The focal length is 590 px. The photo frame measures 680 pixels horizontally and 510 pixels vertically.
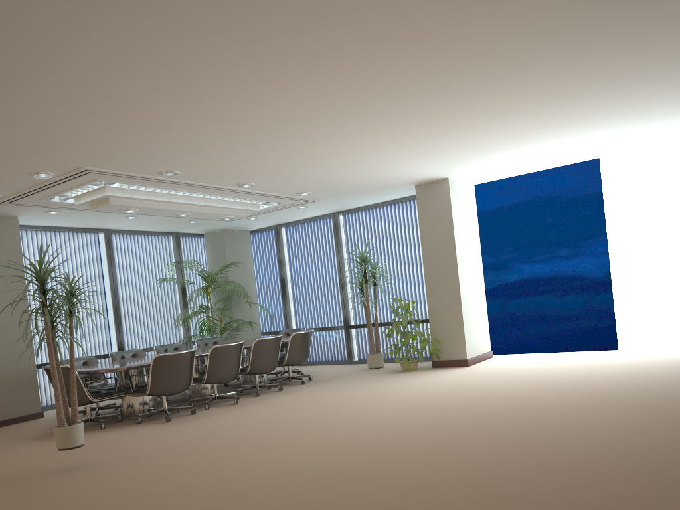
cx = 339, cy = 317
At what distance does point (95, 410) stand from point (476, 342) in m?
5.97

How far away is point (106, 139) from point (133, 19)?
237cm

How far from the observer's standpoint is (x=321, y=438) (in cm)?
545

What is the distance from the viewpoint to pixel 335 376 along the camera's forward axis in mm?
9964

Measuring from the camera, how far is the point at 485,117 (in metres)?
6.28

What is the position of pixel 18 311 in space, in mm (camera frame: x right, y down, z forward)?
(-4759, -82, 8661)

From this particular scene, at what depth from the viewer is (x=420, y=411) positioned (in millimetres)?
6221

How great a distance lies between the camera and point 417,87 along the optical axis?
16.8 feet

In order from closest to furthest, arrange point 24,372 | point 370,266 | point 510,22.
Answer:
point 510,22 → point 24,372 → point 370,266

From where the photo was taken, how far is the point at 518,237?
34.3 meters

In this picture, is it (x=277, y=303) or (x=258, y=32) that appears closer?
(x=258, y=32)

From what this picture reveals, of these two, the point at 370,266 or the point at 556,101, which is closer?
the point at 556,101

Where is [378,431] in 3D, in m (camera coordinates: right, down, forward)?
(0.36, 1.07, 5.47)

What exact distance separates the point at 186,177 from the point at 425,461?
4.99 metres

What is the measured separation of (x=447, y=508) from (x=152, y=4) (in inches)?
131

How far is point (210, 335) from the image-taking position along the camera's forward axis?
12795mm

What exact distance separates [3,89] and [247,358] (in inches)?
240

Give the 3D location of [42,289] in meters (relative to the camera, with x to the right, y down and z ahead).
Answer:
(-2.61, -0.24, 5.14)

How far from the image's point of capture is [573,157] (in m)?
8.80

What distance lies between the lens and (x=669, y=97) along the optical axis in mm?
6277

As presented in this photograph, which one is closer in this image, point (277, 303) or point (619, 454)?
point (619, 454)

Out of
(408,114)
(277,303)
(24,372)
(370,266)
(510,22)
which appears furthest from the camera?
(277,303)

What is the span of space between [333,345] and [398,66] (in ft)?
26.1
